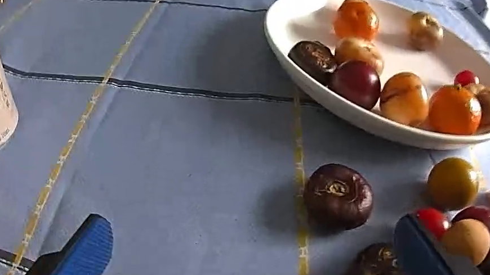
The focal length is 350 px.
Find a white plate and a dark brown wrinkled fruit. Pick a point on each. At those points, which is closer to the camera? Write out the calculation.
White plate: at (299, 16), depth ≈ 35.8 cm
Dark brown wrinkled fruit: at (337, 192), depth ≈ 19.4 cm
Compare the depths: 19.4 < 35.8
Answer: dark brown wrinkled fruit
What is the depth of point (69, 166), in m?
0.203
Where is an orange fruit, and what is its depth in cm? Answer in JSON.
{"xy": [455, 113], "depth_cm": 23.2}
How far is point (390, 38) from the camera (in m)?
0.380
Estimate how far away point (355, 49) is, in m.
0.274
